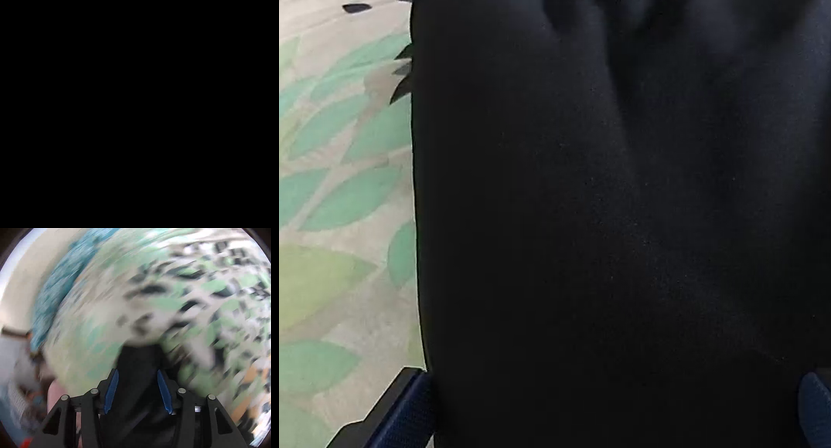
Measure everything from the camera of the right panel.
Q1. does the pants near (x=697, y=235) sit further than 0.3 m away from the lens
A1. No.

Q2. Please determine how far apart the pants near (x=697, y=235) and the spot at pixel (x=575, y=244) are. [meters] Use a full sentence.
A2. The pants near (x=697, y=235) and the spot at pixel (x=575, y=244) sit about 0.034 m from each other.

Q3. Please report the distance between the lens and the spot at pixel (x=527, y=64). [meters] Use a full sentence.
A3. As far as I can tell, the spot at pixel (x=527, y=64) is 0.159 m from the camera.

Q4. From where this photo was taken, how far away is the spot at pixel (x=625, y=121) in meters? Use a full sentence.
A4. The z-distance from the camera to the spot at pixel (x=625, y=121) is 0.148 m.

